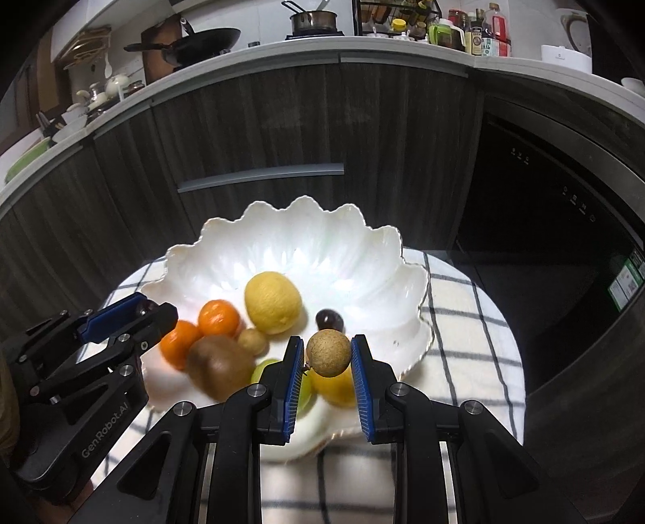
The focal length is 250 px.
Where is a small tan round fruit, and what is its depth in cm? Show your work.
Position in the image: (327, 348)
Endpoints: (328, 329), (328, 377)
Size in pixels = 377 - 329 = 48 px
Actual size ≈ 2.3 cm
Distance from the camera = focal length * actual size / size in pixels = 250 * 2.3 / 48 = 12.0 cm
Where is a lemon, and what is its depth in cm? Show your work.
Position in the image: (274, 302)
Endpoints: (258, 273), (286, 329)
Size in pixels = sqrt((286 - 258)^2 + (329 - 273)^2) = 63 px
Actual size ≈ 5.8 cm
Distance from the camera = focal length * actual size / size in pixels = 250 * 5.8 / 63 = 23.0 cm
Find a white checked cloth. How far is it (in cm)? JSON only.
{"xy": [343, 484], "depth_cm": 14.8}
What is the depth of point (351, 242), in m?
0.282
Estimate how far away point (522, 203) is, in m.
0.413
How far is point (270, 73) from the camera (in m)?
0.483
